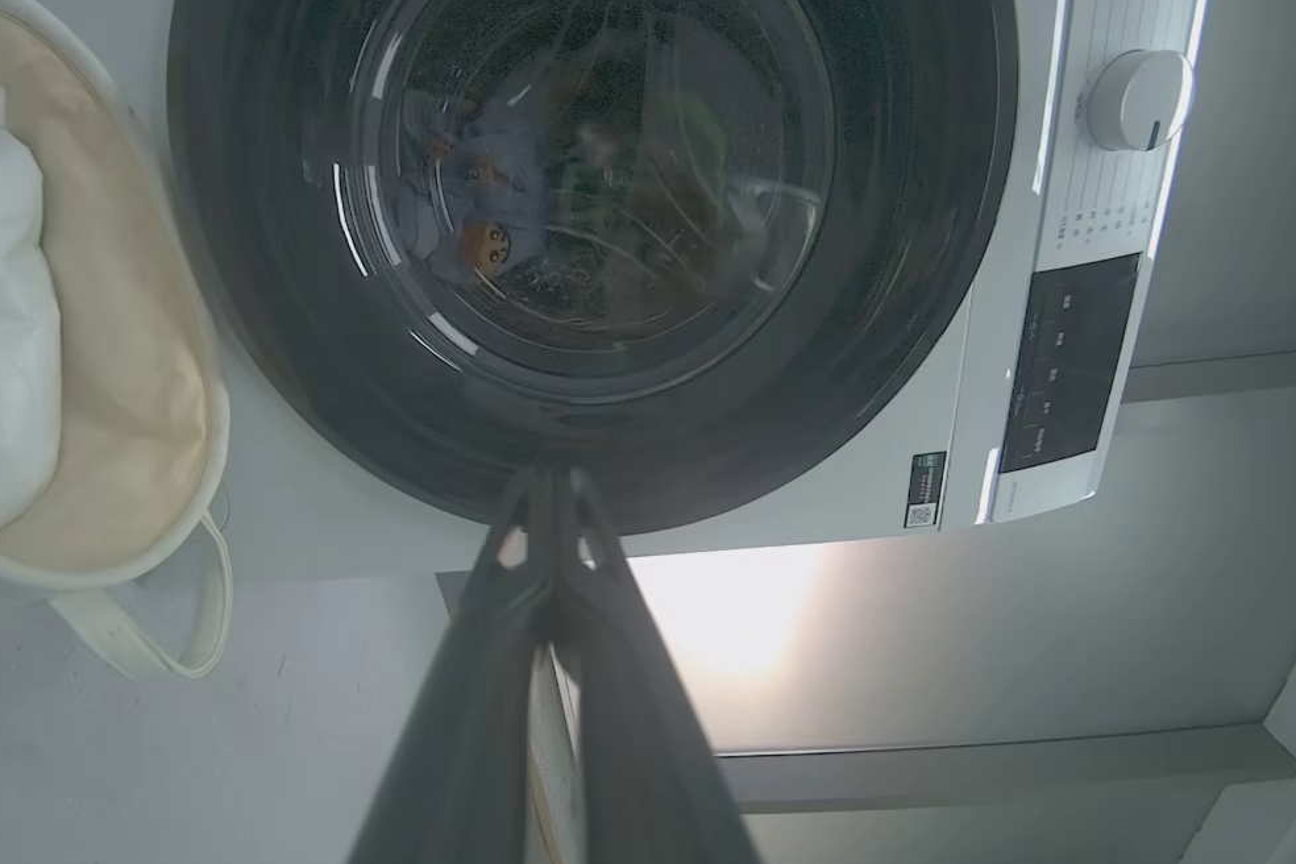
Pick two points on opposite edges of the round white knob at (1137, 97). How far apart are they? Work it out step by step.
Actual span ≈ 6.5 cm
Endpoints: (1137, 50), (1137, 150)
Apparent span = 150 − 50 = 100 px
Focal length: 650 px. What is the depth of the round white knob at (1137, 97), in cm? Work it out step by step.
Distance from the camera = focal length × actual span / apparent span = 650 × 6.5 / 100 = 42.2 cm
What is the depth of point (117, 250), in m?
0.437
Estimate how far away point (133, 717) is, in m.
0.620
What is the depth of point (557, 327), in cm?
48.6
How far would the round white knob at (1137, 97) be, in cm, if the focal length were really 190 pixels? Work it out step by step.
Distance from the camera = focal length × actual span / apparent span = 190 × 6.5 / 100 = 12.3 cm
